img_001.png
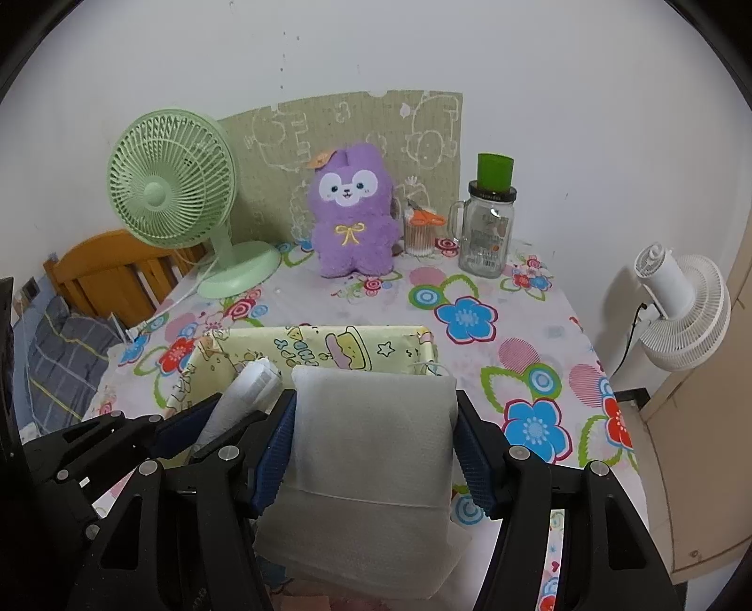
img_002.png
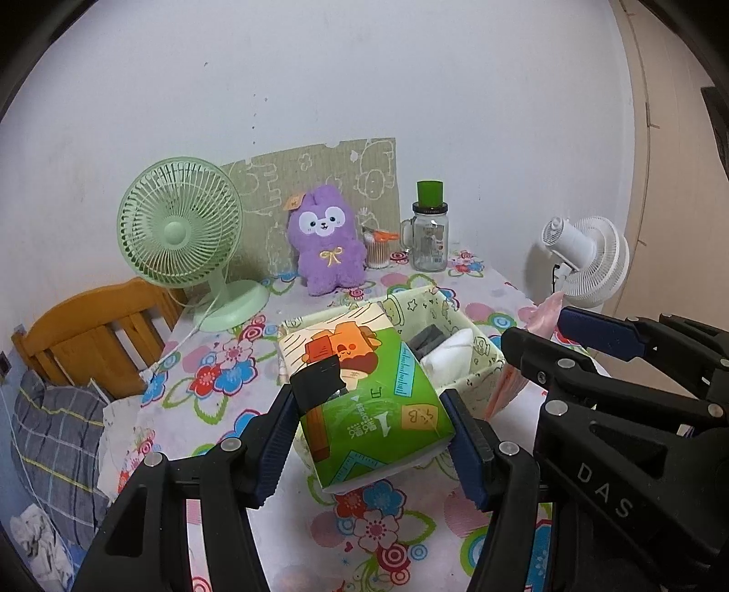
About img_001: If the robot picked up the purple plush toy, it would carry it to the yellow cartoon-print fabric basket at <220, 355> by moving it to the left in the frame.
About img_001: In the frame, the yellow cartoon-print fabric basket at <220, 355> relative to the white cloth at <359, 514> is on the left.
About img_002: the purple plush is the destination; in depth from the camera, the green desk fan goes farther
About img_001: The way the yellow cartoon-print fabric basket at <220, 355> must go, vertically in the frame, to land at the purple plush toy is up.
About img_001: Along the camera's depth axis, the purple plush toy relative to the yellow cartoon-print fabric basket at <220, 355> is farther.
